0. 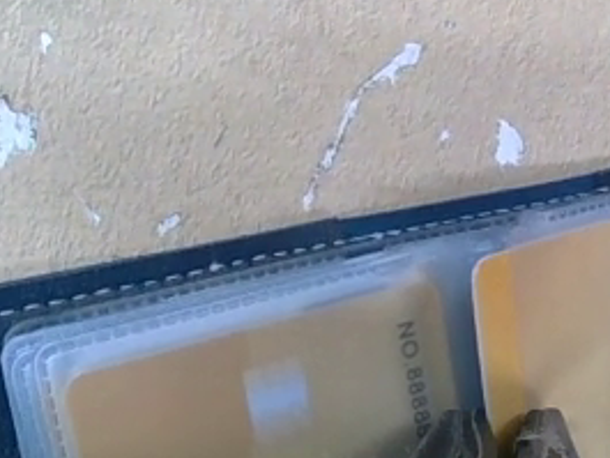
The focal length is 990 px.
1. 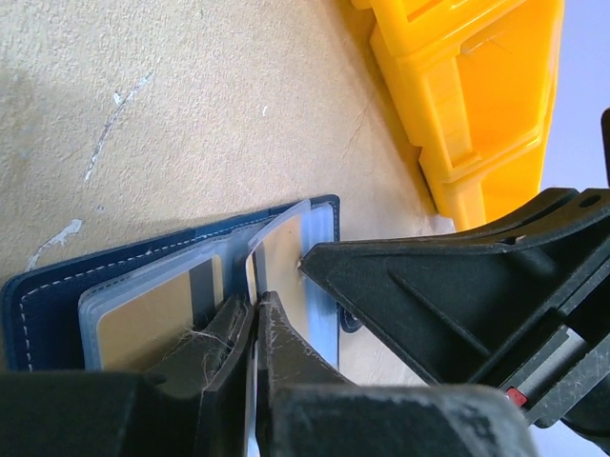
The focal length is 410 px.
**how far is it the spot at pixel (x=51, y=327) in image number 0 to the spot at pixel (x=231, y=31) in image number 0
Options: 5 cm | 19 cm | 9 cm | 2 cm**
5 cm

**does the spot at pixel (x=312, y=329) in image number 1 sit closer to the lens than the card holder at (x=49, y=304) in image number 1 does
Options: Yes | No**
No

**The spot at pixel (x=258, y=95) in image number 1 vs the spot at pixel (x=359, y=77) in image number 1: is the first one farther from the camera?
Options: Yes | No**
No

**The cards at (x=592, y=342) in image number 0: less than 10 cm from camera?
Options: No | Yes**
No

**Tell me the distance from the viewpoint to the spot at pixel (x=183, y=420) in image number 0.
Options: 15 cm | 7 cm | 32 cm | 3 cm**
15 cm

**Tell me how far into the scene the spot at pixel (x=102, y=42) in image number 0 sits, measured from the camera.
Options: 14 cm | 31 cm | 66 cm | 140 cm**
14 cm

